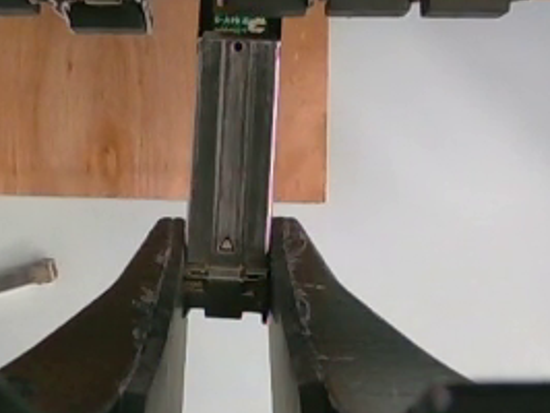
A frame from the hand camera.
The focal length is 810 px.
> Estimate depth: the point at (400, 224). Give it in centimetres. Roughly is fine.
42 centimetres
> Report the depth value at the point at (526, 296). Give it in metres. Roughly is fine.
0.42 metres
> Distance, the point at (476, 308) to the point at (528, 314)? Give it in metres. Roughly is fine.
0.03 metres
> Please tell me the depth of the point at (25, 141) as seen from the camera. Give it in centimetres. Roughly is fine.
39 centimetres
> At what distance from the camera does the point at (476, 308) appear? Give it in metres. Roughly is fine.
0.42 metres
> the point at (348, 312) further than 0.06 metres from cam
Yep
